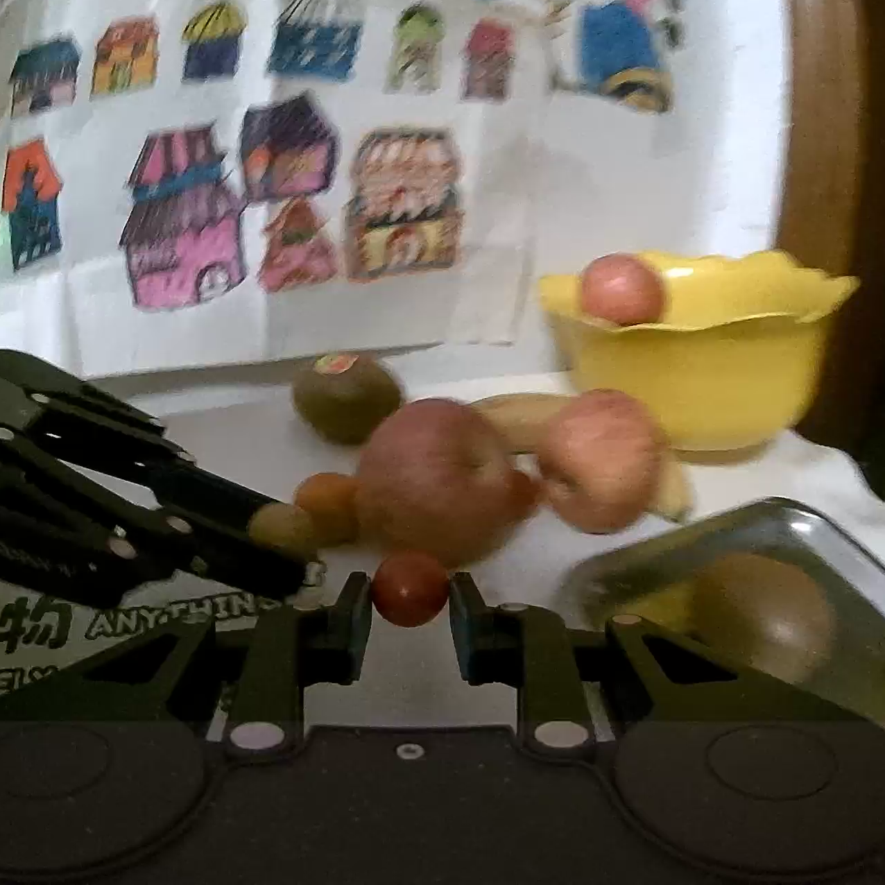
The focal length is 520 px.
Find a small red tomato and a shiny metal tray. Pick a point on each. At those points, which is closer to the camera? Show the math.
Small red tomato: pixel (410, 591), depth ≈ 12.8 cm
Shiny metal tray: pixel (849, 546), depth ≈ 21.3 cm
Compare the depths: 12.8 < 21.3
Answer: small red tomato
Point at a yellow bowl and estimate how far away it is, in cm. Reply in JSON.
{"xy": [703, 379], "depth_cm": 23.6}
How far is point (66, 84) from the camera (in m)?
0.187
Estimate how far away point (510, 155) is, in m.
0.309
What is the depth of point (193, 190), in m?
0.254
